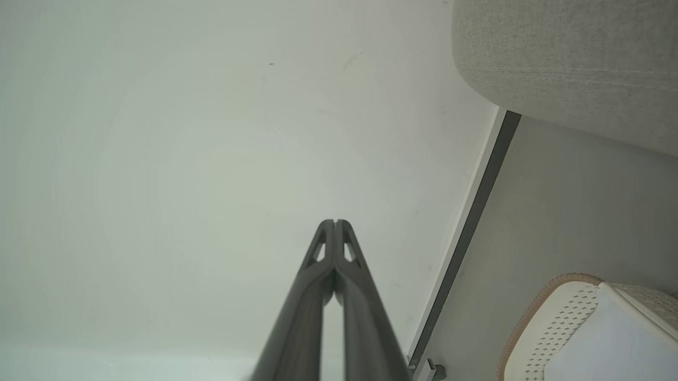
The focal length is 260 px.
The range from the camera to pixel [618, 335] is 349 mm.
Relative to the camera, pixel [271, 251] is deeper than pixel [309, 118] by 178 mm.
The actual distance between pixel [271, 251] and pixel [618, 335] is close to 741 mm.
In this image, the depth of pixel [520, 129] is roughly 626 mm.
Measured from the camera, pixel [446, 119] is 620 mm away.
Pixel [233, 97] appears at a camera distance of 564 mm.
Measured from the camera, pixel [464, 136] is 645 mm away.
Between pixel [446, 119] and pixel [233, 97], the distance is 491 mm.
